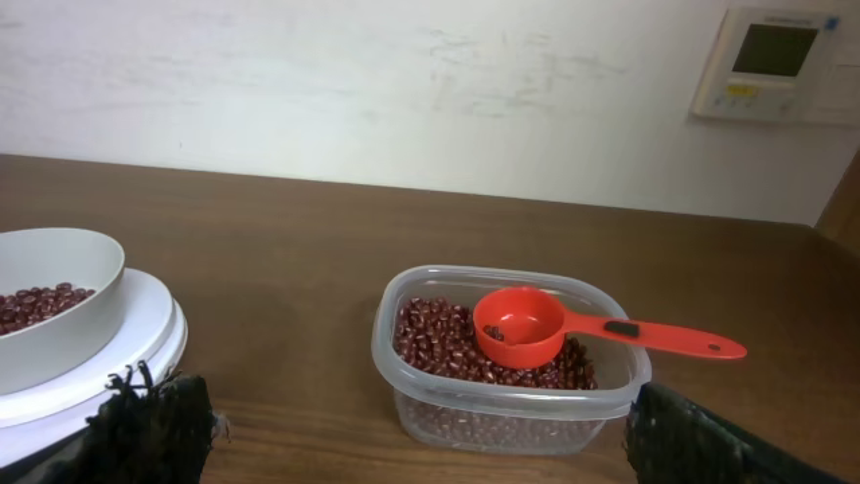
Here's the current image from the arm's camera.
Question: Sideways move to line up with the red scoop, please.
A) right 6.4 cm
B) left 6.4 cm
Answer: A

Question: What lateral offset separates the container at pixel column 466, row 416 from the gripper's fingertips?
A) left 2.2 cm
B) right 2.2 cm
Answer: B

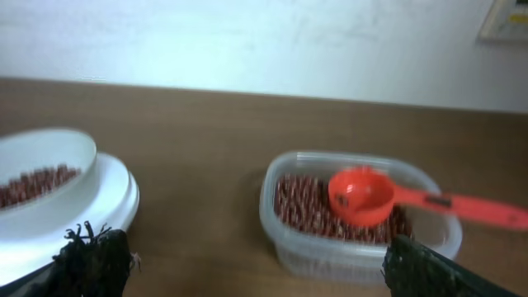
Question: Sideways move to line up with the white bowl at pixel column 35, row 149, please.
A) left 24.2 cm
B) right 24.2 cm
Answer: A

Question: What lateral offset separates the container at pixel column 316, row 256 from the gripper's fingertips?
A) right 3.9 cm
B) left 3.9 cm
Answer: A

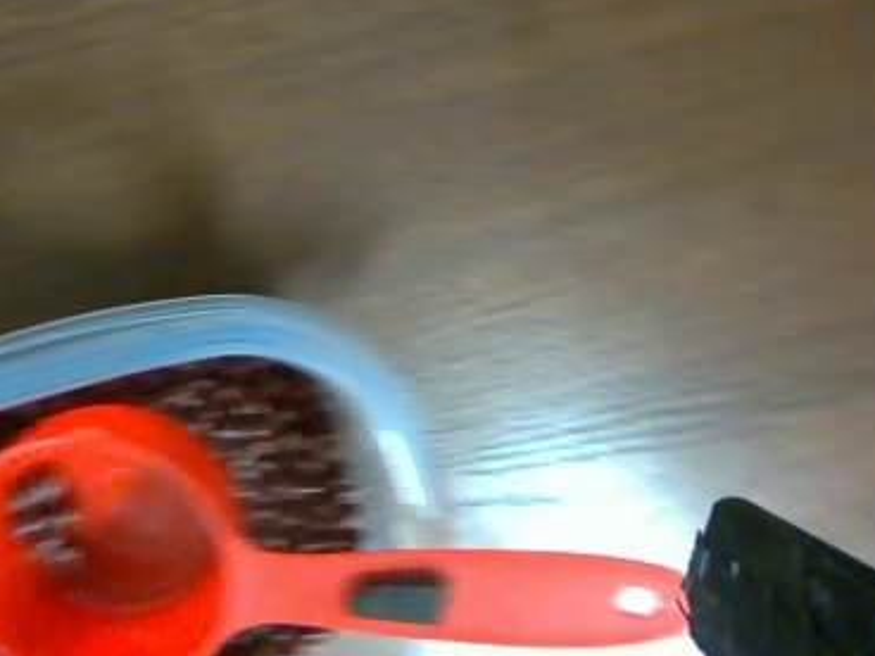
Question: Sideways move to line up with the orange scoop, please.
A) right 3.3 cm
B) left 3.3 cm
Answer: B

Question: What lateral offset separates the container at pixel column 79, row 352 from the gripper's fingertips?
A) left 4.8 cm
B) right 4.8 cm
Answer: A

